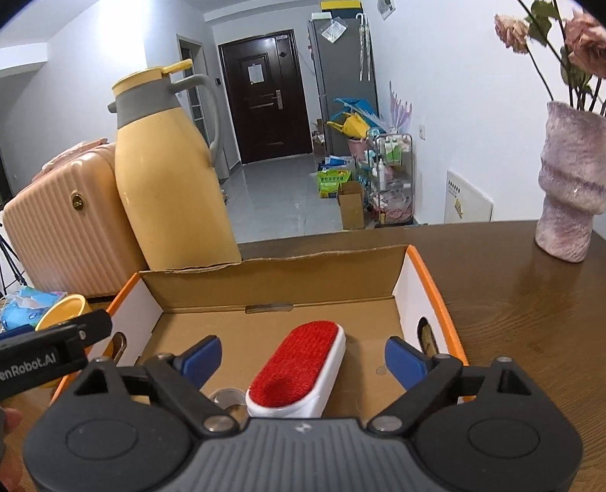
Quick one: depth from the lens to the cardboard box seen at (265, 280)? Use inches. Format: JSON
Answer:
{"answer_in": 12.3}
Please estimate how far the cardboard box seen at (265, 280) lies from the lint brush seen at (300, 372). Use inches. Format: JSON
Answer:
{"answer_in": 5.7}
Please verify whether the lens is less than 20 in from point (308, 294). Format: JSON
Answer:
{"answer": true}
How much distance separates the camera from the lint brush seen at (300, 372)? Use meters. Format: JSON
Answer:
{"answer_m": 0.184}
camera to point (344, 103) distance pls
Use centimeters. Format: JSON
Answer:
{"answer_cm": 223.1}
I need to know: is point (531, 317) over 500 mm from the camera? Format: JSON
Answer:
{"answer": false}
